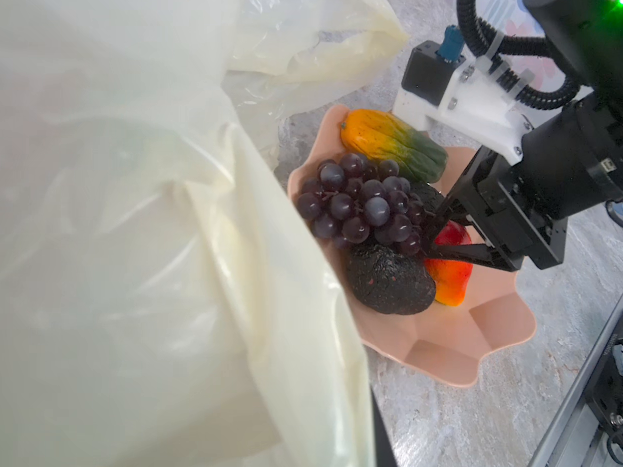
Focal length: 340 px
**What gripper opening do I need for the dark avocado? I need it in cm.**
Roughly 4.6 centimetres

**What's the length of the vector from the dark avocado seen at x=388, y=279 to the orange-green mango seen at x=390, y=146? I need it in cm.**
Roughly 11.8 centimetres

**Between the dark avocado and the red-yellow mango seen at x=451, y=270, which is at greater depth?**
The red-yellow mango

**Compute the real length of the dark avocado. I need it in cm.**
Roughly 7.8 centimetres

